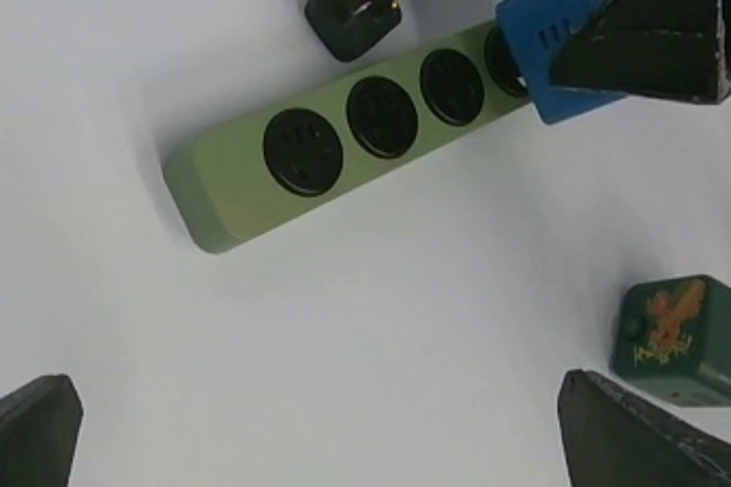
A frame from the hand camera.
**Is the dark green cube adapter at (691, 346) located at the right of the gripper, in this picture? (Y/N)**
Y

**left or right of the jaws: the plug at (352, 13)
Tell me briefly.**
The plug at (352, 13) lies to the gripper's right.

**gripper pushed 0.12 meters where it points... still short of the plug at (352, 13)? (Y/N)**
Y

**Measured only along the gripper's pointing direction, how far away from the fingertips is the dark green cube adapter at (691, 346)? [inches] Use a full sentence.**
The dark green cube adapter at (691, 346) lies ahead of the gripper tips, along the gripper axis, by 6.6 inches.

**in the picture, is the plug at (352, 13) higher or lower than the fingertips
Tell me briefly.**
The plug at (352, 13) is higher in the picture.

